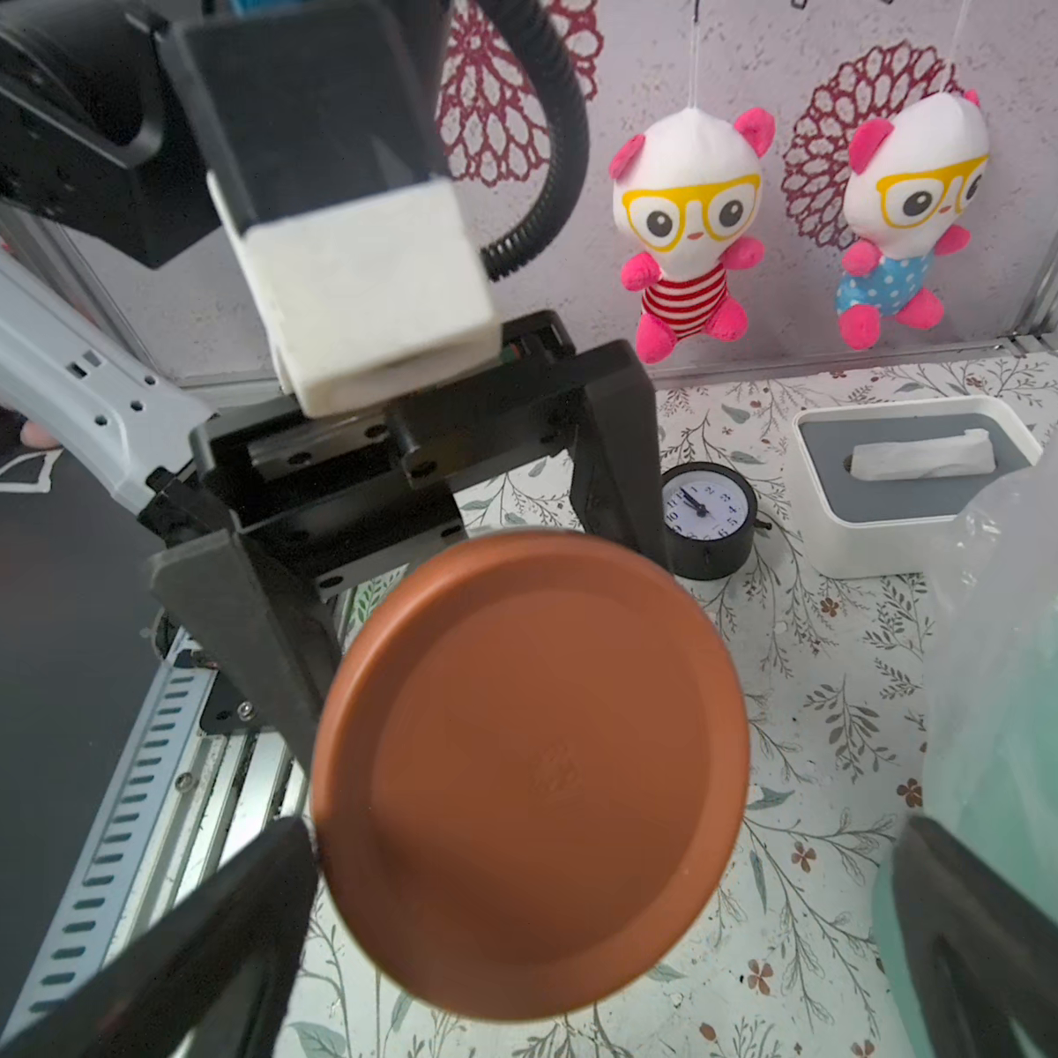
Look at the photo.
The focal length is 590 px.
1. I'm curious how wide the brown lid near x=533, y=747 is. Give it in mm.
about 76 mm
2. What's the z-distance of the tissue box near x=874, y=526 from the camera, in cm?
about 42.3 cm
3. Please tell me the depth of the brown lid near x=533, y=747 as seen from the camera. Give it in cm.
about 10.1 cm
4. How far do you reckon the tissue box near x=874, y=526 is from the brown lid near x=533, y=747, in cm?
about 38.3 cm
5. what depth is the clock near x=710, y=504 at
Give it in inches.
about 18.8 in
